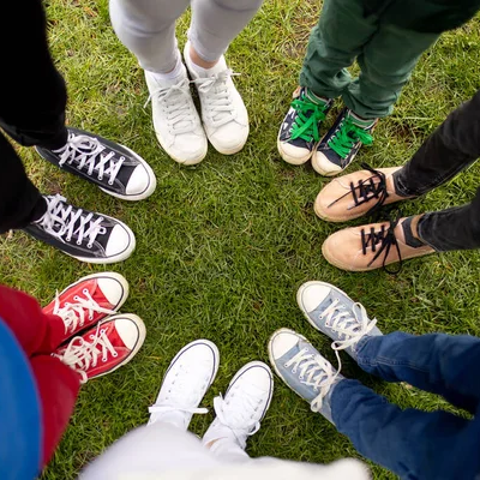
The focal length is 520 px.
Query: does the camera sit more than 160 centimetres from the white sneaker at (221,107)
Answer yes or no.
Result: no
Query: What's the distance to the black sneaker at (103,165) from the camera position? Round it. Say it as you would aloud.
Result: one hundred eight centimetres
Query: What's the distance to the green sneaker at (301,126) from the camera position? Round it. Say it as you would aloud.
Result: one hundred twelve centimetres
